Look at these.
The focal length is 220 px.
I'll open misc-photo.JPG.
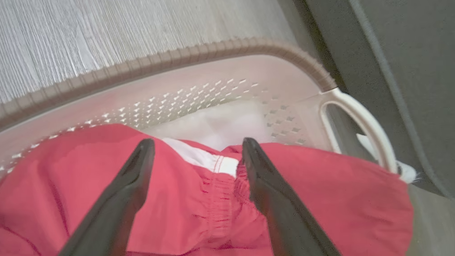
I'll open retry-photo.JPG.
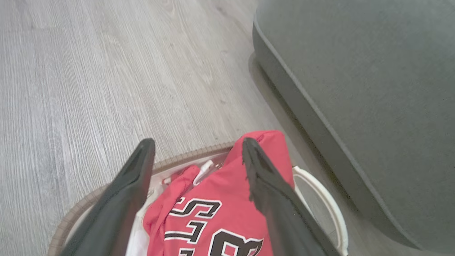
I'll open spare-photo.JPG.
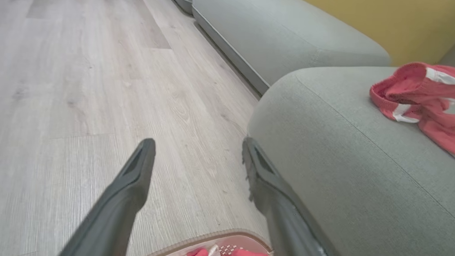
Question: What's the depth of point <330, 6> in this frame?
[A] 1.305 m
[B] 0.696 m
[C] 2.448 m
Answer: [A]

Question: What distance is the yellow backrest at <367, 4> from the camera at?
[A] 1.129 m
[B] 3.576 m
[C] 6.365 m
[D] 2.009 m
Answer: [A]

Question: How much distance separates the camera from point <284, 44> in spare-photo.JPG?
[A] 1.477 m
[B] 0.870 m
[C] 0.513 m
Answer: [B]

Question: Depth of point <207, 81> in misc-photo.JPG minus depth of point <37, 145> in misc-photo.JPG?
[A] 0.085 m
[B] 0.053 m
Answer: [B]

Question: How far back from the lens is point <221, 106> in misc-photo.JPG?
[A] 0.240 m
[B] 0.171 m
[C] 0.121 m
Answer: [A]

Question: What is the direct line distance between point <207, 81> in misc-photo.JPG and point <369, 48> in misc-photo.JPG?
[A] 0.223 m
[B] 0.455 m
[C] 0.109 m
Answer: [A]

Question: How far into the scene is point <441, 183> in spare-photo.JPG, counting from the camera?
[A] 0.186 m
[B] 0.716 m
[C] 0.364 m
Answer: [C]

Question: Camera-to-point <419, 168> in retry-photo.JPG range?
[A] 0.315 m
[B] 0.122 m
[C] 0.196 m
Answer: [A]

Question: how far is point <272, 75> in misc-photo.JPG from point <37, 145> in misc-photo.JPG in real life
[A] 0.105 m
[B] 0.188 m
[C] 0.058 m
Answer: [B]

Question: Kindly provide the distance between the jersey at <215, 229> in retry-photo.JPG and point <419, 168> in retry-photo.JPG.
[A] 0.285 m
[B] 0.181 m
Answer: [A]

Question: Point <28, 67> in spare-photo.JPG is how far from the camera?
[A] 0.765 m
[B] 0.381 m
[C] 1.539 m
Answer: [A]

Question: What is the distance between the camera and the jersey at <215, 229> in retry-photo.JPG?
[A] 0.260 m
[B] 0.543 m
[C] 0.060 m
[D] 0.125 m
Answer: [A]

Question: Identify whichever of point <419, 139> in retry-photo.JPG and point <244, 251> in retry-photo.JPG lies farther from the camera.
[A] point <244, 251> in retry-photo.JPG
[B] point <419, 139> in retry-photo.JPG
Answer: [B]

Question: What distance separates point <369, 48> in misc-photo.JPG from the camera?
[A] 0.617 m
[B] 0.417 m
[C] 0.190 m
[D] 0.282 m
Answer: [D]

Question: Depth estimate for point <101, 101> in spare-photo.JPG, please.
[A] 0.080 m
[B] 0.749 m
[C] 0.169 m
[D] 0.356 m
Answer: [B]

